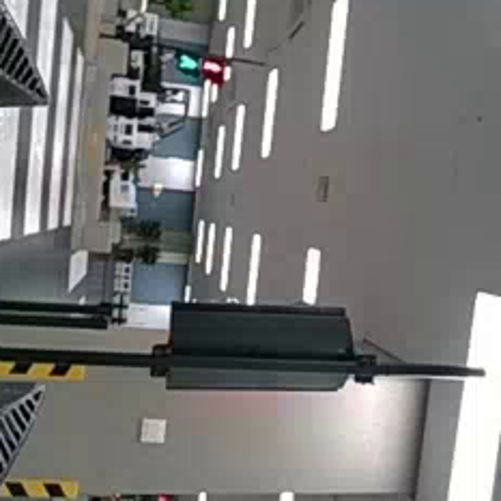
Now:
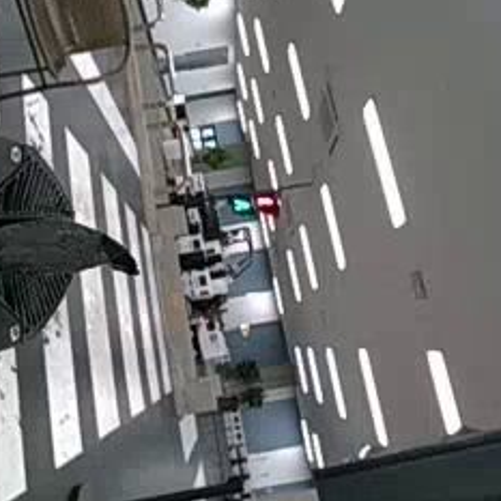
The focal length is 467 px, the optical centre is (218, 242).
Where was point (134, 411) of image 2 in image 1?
[27, 230]
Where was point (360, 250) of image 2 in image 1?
[285, 144]
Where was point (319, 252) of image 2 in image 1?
[249, 136]
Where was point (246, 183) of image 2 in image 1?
[201, 44]
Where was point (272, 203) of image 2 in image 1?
[218, 70]
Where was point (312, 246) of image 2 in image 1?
[245, 128]
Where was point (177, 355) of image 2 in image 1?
[84, 193]
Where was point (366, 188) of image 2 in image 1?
[311, 85]
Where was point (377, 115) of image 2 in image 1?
[347, 10]
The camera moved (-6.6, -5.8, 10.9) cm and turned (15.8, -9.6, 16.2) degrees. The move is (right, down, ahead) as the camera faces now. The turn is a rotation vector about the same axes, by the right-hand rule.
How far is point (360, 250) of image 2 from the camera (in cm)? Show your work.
In image 1: (285, 144)
Lens distortion: small
Without the rotation = (285, 144) rotated by (-15.8, 9.6, -16.2) degrees = (352, 246)
Parallax in x = 352 - 360 = -8 px, too small to triangulate
Depth by eye ≈ 543.1 cm
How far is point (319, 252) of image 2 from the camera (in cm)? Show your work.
In image 1: (249, 136)
Lens distortion: small
Without the rotation = (249, 136) rotated by (-15.8, 9.6, -16.2) degrees = (314, 249)
Parallax in x = 314 - 319 = -5 px, too small to triangulate
Depth by eye ≈ 752.7 cm
